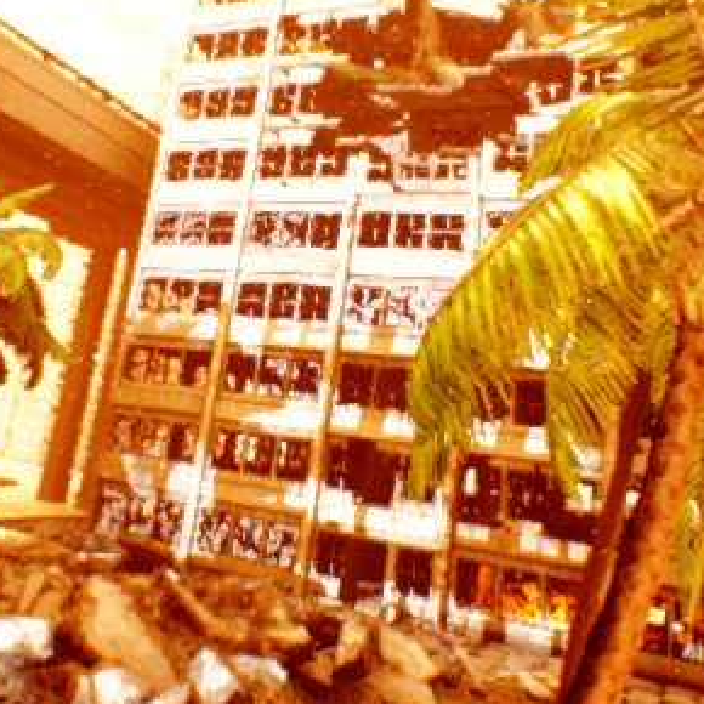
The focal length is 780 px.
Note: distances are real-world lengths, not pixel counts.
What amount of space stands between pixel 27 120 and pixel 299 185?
1179cm

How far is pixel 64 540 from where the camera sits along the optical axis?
109 feet

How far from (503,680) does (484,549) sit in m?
5.90

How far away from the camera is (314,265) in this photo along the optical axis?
100 ft

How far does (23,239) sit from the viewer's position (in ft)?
78.3

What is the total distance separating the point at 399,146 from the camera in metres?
36.1

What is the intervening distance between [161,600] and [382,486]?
21289 millimetres

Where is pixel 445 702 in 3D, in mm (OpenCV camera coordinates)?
(1912, 7189, 17614)

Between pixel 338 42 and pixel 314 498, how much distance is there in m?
21.3

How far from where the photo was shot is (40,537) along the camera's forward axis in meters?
33.5

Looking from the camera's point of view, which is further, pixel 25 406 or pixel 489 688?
pixel 25 406

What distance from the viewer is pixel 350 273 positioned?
29952 millimetres

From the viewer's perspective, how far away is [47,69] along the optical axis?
3118 cm

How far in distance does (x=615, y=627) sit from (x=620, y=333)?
2245 mm

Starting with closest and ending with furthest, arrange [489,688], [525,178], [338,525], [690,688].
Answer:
[525,178] → [489,688] → [690,688] → [338,525]

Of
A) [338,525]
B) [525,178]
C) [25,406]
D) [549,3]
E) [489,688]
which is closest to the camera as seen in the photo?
[525,178]

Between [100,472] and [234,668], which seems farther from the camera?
[100,472]

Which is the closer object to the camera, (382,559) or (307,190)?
(307,190)

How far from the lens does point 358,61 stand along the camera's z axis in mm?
37437

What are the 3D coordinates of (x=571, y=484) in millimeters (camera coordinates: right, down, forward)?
(1798, 1034, 6718)

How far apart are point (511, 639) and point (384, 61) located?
85.2 ft

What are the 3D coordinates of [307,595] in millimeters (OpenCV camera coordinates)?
(-1638, 8270, 28526)

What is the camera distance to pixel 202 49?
35054 millimetres
